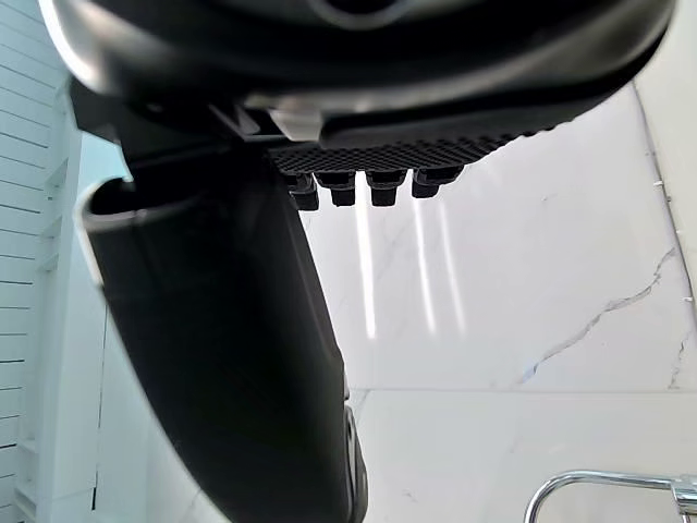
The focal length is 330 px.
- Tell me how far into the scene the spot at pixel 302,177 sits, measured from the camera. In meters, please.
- 0.104 m
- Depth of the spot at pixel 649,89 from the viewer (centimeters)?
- 60.1 cm
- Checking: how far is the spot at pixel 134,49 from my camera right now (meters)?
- 0.042 m
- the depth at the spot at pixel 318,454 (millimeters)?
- 61 mm
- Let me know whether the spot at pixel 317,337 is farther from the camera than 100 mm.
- no
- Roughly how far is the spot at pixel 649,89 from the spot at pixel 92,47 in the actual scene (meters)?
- 0.856 m
